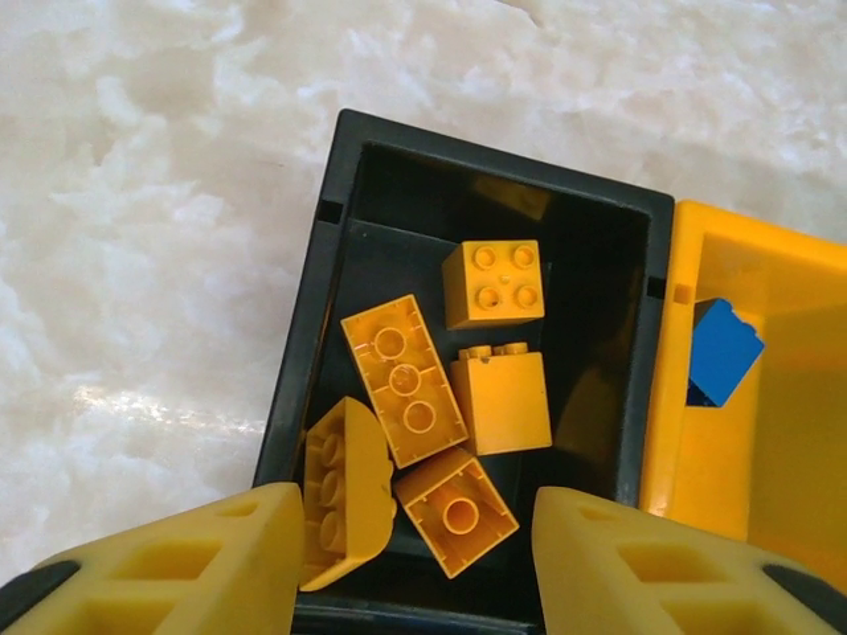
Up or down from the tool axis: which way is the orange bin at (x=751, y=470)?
Down.

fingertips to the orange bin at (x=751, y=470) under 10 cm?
No.

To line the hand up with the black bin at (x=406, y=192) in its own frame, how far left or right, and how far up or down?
5 mm left; 29 mm up.

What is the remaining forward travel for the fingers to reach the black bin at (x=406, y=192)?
130 mm.

